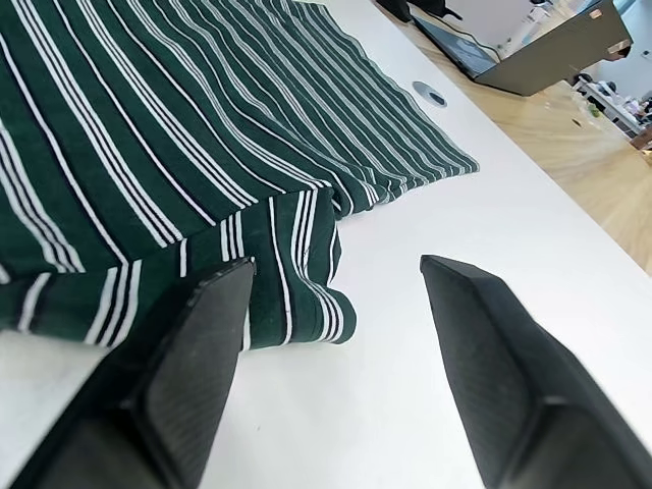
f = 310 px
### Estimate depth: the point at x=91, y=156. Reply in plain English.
The point at x=91, y=156 sits about 14.8 centimeters away.

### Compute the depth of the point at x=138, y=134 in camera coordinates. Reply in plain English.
I'd say 17.1 centimeters.

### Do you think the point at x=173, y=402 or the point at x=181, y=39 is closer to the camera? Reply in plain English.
The point at x=173, y=402 is the nearer one.

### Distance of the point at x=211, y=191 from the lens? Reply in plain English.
Its depth is about 16.9 centimeters.

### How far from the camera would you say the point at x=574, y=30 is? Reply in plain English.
Around 51.0 centimeters.

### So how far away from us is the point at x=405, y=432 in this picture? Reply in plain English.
It's about 14.5 centimeters away.

